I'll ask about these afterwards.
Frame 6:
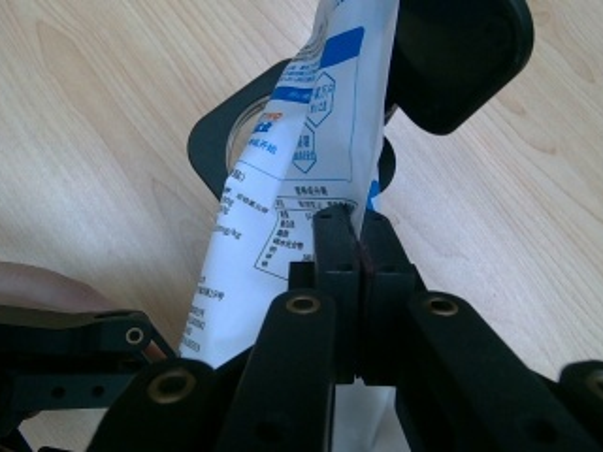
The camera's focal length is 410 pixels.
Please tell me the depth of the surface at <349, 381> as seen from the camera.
84 millimeters

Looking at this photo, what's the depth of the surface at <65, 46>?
262 millimeters

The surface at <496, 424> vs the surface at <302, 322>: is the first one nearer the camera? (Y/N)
Y

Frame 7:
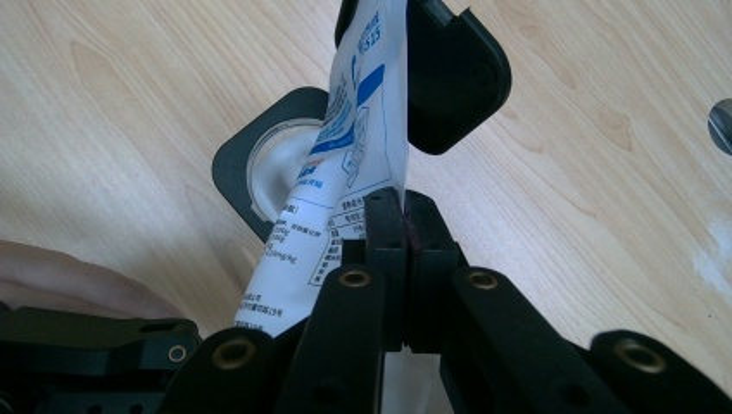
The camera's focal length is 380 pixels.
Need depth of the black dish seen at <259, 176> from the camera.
184 millimeters

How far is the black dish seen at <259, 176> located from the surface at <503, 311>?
144 millimeters

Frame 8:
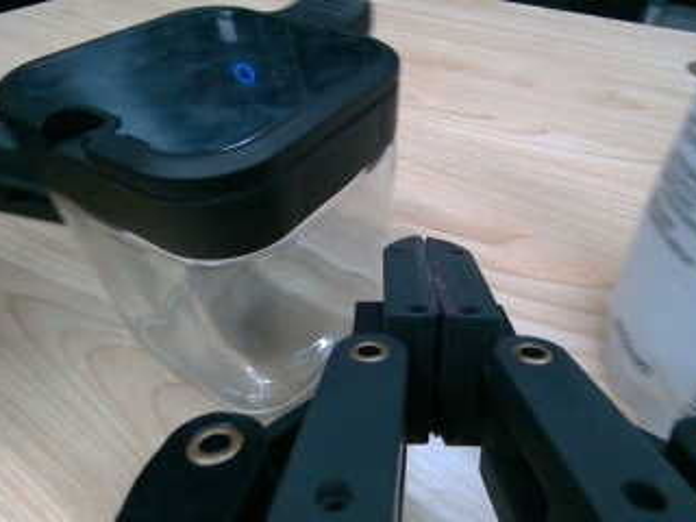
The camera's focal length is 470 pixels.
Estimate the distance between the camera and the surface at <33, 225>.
211 millimeters

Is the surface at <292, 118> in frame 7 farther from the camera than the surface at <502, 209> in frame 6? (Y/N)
N

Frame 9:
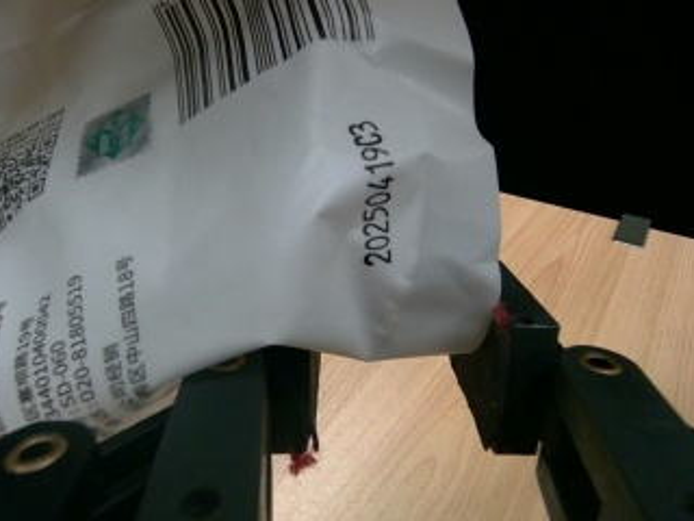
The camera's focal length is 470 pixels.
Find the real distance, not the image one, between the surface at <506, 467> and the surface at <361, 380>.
79 millimeters

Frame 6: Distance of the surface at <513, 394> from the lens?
52 millimeters

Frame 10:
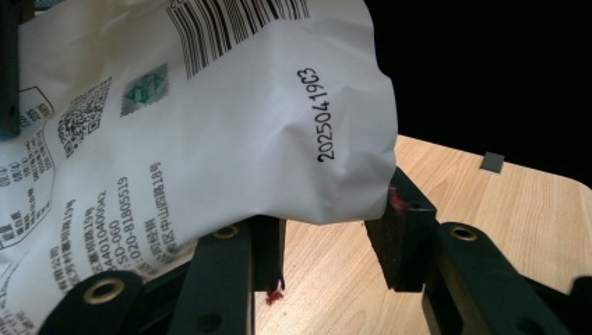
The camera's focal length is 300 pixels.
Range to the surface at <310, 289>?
220 millimeters

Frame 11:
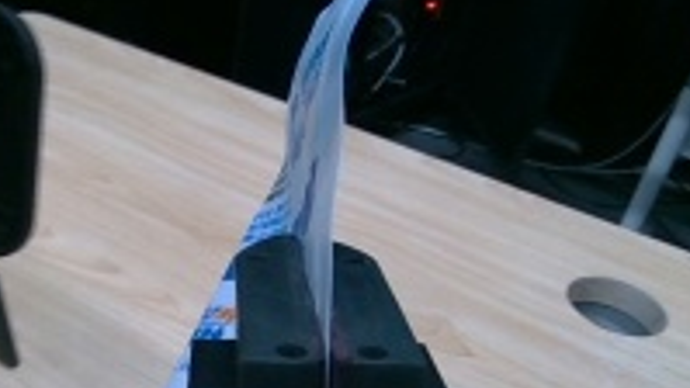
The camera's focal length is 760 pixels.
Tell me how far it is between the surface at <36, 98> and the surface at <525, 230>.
326 millimeters

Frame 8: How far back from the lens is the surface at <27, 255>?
198 millimeters

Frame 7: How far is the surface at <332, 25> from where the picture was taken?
279 millimeters

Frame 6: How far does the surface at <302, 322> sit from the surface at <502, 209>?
234 millimeters

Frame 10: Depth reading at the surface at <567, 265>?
236 millimeters

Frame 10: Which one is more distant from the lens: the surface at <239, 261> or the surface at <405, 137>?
the surface at <405, 137>

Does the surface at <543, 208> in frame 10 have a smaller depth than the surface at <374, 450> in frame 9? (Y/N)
N

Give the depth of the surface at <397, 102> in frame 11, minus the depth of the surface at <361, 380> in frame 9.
1714 millimeters

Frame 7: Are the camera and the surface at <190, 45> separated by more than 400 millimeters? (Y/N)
N

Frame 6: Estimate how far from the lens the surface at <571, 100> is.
274 millimeters

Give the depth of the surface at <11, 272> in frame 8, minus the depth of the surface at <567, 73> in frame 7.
-108 millimeters

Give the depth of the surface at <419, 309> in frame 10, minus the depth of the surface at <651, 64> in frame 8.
-120 millimeters

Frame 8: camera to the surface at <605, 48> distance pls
347 millimeters

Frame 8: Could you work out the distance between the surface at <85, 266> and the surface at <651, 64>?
378 millimeters

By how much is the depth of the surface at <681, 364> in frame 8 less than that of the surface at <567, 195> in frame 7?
177 millimeters

